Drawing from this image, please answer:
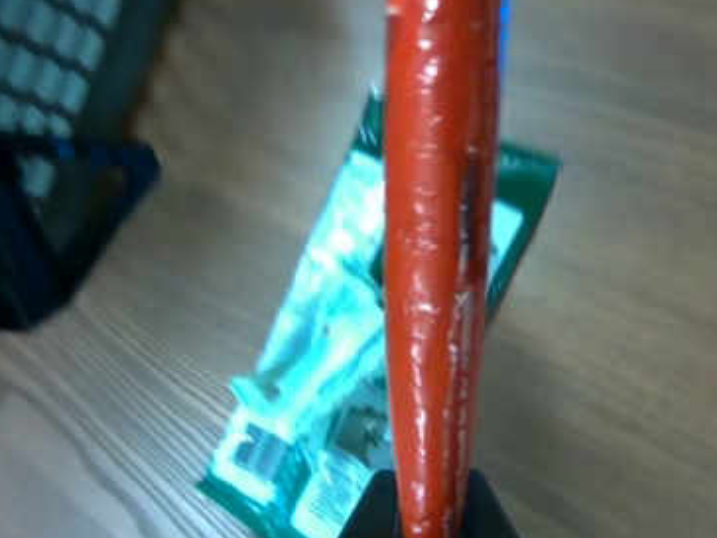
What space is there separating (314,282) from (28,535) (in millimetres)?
344

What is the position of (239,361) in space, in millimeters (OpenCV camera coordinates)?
(-83, 66, 468)

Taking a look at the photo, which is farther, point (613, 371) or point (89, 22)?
point (89, 22)

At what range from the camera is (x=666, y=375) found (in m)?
0.325

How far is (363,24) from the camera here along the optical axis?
17.88 inches

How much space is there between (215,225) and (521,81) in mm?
249

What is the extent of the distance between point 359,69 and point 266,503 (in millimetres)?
299

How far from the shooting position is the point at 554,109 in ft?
1.232

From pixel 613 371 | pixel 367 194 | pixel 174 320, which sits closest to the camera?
pixel 613 371

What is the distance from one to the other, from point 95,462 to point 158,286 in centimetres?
14.7

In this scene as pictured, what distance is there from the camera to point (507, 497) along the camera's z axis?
0.360 meters

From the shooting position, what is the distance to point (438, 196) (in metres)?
0.061

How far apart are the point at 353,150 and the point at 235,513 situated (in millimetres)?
252

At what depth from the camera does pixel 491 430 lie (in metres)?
0.370

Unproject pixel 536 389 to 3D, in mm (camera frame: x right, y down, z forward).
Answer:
(103, 69, 359)

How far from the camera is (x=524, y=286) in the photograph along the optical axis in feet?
1.215

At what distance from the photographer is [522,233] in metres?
0.370

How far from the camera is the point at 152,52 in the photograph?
558 millimetres

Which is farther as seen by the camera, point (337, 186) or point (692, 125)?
point (337, 186)

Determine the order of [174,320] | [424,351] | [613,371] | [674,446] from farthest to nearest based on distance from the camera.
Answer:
[174,320], [613,371], [674,446], [424,351]

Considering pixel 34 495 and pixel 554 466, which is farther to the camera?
pixel 34 495

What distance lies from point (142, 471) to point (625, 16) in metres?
0.461

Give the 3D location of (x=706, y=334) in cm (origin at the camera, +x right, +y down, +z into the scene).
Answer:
(18.4, 3.4, 31.8)
